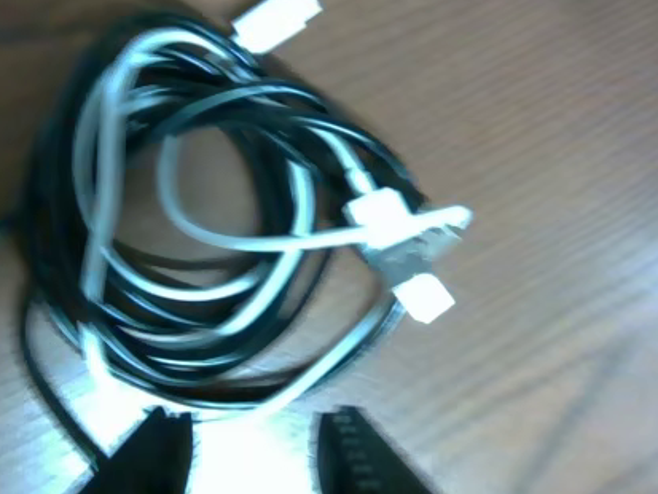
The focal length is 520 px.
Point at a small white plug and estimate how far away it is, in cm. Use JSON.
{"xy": [273, 21], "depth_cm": 15.3}
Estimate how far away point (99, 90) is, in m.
0.128
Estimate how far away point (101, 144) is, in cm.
12.7
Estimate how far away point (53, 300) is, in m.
0.141
